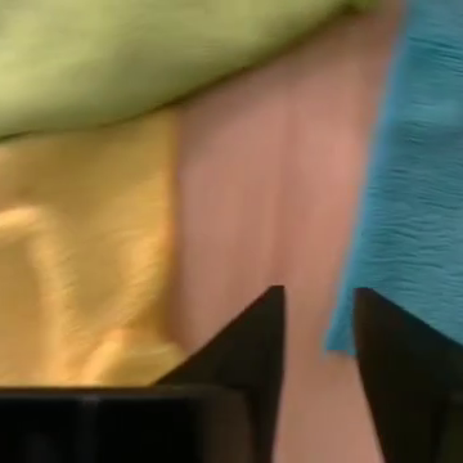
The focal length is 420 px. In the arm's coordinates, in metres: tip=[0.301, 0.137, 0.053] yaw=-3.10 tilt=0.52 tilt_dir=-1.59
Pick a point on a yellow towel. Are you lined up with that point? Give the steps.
Yellow towel: at (23, 238)
Spot straight below the gripper: (307, 307)
Offset right in the picture ≈ -0.104 m
Offset up in the picture ≈ 0.024 m
Picture right, in the arm's axes = (cos(yaw), sin(yaw)) = (cos(-3.10), sin(-3.10)) = (-0.999, -0.042)
Picture up, in the arm's axes = (-sin(yaw), cos(yaw)) = (0.042, -0.999)
Move = offset right * picture right + offset up * picture up = -0.104 * (-0.999, -0.042) + 0.024 * (0.042, -0.999) = (0.105, -0.020) m
Target = tip + move = (0.301, 0.137) + (0.105, -0.020) = (0.406, 0.117) m
Distance to move = sqrt(0.105^2 + (-0.020)^2) = 0.107 m
Lined up (within 0.02 m)? 0.107 >= 0.02, so no
